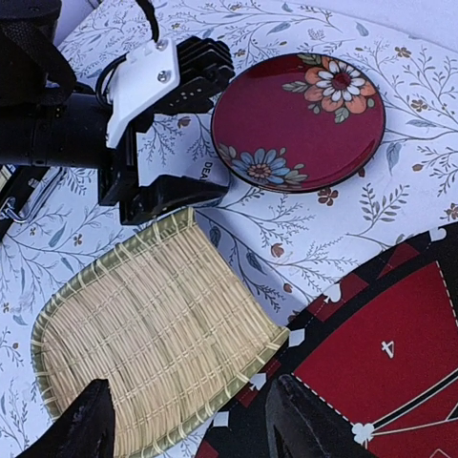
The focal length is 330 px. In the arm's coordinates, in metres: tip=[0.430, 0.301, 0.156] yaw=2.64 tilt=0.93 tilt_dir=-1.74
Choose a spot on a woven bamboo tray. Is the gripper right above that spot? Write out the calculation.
Woven bamboo tray: at (156, 334)
Going straight down, the gripper lands at: (262, 374)
Offset right in the picture ≈ -0.088 m
Offset up in the picture ≈ 0.034 m
Picture right, in the arm's axes = (cos(yaw), sin(yaw)) = (cos(2.64), sin(2.64)) = (-0.877, 0.481)
Picture up, in the arm's axes = (-sin(yaw), cos(yaw)) = (-0.481, -0.877)
Move = offset right × picture right + offset up × picture up = -0.088 × (-0.877, 0.481) + 0.034 × (-0.481, -0.877) = (0.061, -0.072) m
New position = tip + move = (0.430, 0.301) + (0.061, -0.072) = (0.491, 0.229) m
Distance to move = √(0.061² + (-0.072)²) = 0.094 m
Lined up (within 0.02 m)? 0.094 ≥ 0.02, so no
